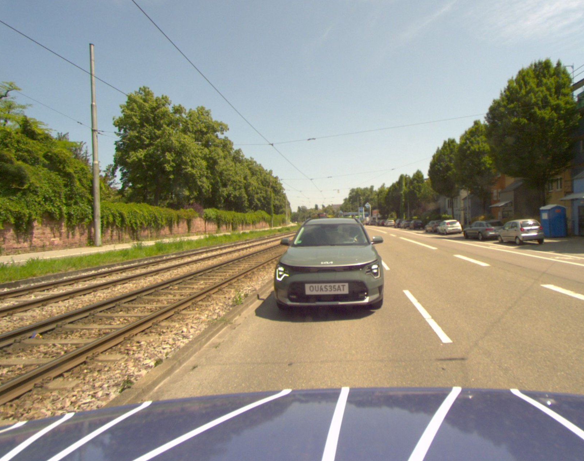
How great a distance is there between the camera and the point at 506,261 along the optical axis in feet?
35.5

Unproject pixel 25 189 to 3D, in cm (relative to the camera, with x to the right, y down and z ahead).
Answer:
(-1159, -187, 1695)

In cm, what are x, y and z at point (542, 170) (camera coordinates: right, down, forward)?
(1848, -442, 2136)

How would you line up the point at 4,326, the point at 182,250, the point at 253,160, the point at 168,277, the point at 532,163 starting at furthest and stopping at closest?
the point at 253,160
the point at 532,163
the point at 182,250
the point at 168,277
the point at 4,326

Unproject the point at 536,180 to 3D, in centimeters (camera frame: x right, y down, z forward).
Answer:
(1987, -405, 2366)

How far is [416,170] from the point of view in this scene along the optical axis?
63480 mm

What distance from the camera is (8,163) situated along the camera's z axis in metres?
16.8

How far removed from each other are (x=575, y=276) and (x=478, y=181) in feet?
92.9

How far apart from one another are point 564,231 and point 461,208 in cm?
2160

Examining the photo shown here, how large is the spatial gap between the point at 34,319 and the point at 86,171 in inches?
624

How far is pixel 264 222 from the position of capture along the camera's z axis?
68.4 meters

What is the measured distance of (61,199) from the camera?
747 inches

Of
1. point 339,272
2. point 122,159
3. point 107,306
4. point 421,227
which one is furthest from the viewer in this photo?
point 421,227

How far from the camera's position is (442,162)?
4330 centimetres

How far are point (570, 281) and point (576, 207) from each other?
17555mm

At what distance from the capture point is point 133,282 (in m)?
10.3

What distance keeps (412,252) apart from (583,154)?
61.7ft

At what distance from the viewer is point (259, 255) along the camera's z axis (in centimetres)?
1713

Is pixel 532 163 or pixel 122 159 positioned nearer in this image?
pixel 532 163

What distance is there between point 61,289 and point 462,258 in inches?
498

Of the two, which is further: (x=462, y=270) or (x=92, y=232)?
(x=92, y=232)

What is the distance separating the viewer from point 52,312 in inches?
298

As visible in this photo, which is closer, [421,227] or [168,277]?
[168,277]
